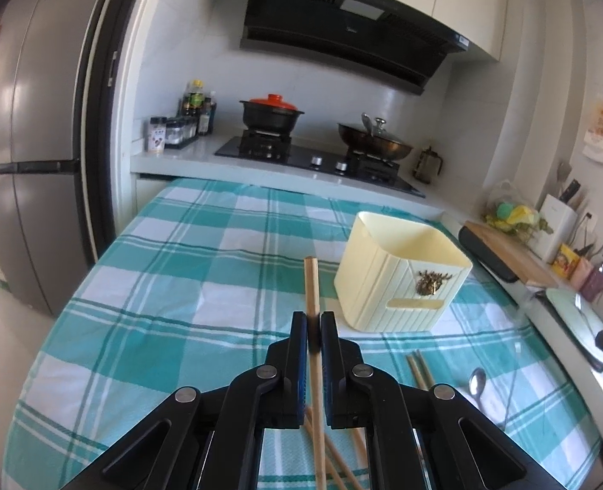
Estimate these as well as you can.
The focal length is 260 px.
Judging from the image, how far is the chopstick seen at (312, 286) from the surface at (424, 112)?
~142.3 cm.

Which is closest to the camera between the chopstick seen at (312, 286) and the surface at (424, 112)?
The chopstick seen at (312, 286).

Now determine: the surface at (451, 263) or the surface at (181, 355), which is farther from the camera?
The surface at (451, 263).

